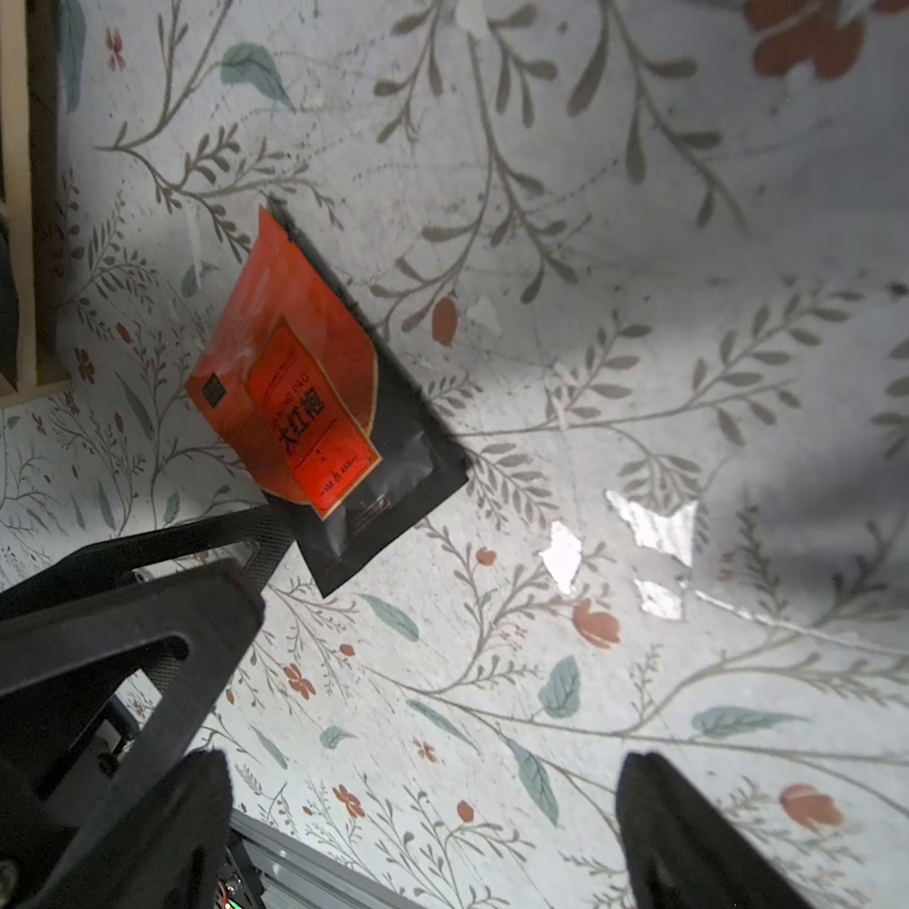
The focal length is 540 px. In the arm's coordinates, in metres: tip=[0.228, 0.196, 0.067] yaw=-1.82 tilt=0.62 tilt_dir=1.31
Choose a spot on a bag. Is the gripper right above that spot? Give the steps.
Bag: pixel (332, 430)
Where the gripper would land: (569, 592)
Offset right in the image ≈ -0.076 m
Offset up in the image ≈ 0.026 m
Image right, in the arm's axes = (cos(yaw), sin(yaw)) = (cos(-1.82), sin(-1.82)) = (-0.247, -0.969)
Image up, in the arm's axes = (-sin(yaw), cos(yaw)) = (0.969, -0.247)
Move = offset right × image right + offset up × image up = -0.076 × (-0.247, -0.969) + 0.026 × (0.969, -0.247) = (0.044, 0.067) m
New position = tip + move = (0.228, 0.196) + (0.044, 0.067) = (0.272, 0.263) m
Distance to move = √(0.044² + 0.067²) = 0.080 m
Lined up (within 0.02 m)? 0.080 ≥ 0.02, so no
